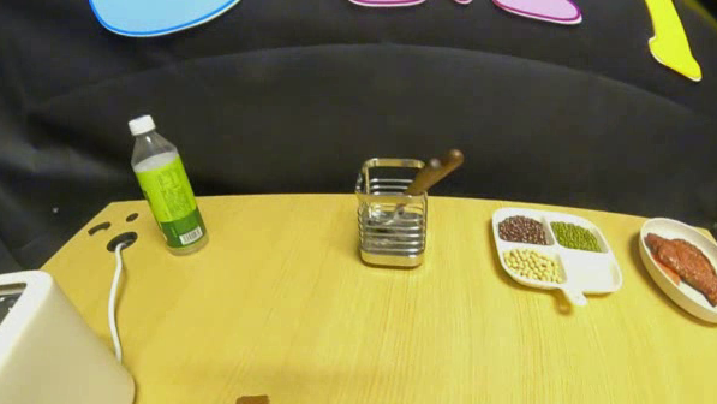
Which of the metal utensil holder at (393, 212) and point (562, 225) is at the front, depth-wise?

It's the metal utensil holder at (393, 212).

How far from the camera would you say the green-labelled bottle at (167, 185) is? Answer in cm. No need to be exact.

I'd estimate 45 cm.

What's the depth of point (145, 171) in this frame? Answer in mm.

Point (145, 171) sits about 430 mm away.

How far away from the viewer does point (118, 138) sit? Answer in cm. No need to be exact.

The camera is 64 cm from point (118, 138).

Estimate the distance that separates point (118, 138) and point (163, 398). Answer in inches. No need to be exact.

Roughly 23 in in a straight line.

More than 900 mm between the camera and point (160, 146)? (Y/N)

N

